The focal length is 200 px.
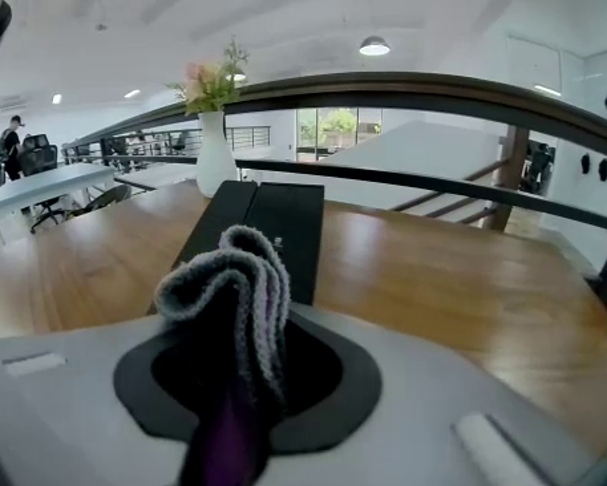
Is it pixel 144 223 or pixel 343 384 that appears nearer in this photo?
pixel 343 384

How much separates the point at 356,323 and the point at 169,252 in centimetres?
27.1

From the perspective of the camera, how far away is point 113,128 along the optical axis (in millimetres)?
851

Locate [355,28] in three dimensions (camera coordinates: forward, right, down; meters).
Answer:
(3.019, 1.471, -4.515)

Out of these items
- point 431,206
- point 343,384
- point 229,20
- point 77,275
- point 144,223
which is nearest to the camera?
point 343,384

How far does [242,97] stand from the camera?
50.1cm

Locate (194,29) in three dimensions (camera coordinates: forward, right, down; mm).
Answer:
(2699, -2317, -5069)

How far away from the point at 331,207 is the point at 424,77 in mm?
371

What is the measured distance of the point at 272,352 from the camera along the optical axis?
8.7 cm

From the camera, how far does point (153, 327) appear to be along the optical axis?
7.0cm

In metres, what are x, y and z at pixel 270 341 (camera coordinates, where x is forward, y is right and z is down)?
(0.087, -0.013, 0.044)

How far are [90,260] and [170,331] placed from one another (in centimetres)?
28.8

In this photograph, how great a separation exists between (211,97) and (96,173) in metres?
1.139

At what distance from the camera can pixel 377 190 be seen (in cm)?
184.9

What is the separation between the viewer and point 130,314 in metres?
0.158

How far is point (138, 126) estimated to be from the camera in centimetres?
72.7

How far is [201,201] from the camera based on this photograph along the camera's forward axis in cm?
43.5

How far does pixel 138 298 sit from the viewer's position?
0.178 metres

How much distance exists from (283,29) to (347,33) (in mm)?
1488

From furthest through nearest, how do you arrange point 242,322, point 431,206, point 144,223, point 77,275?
point 431,206
point 144,223
point 77,275
point 242,322

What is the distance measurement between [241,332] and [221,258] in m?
0.034

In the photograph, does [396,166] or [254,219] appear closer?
[254,219]

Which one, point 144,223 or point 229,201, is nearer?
point 229,201
